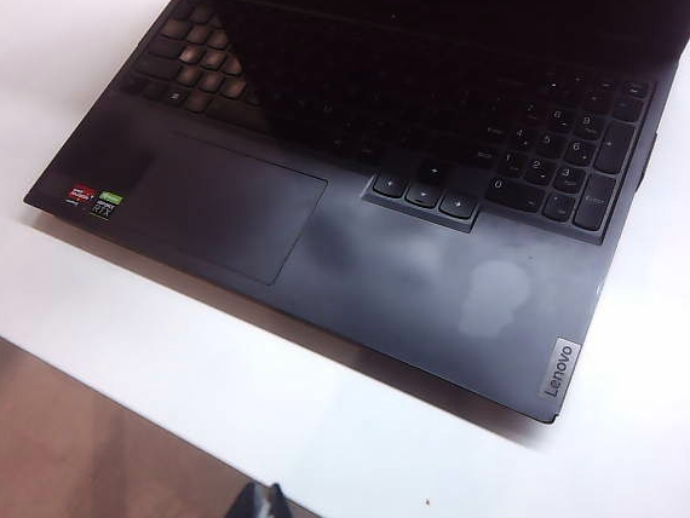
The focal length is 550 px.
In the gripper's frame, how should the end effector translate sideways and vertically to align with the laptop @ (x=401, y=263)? 5.4 cm right; 7.0 cm down
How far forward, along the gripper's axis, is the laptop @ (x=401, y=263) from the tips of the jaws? 19.6 cm
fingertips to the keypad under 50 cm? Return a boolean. true
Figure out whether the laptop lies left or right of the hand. right
